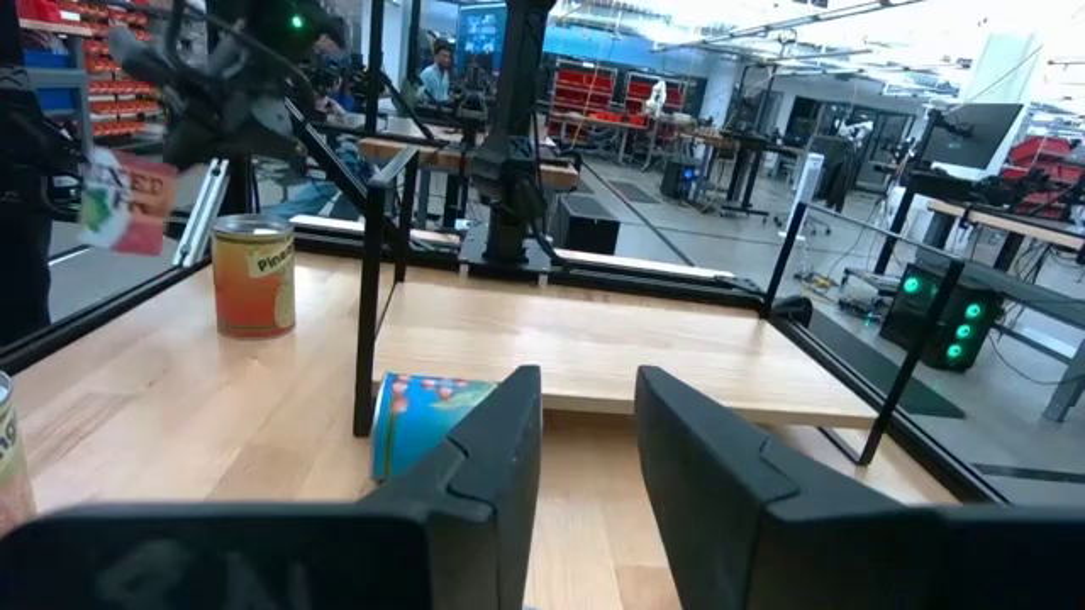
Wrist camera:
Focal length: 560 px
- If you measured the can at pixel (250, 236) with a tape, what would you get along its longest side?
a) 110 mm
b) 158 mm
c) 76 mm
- a
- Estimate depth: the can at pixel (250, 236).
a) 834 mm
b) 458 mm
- b
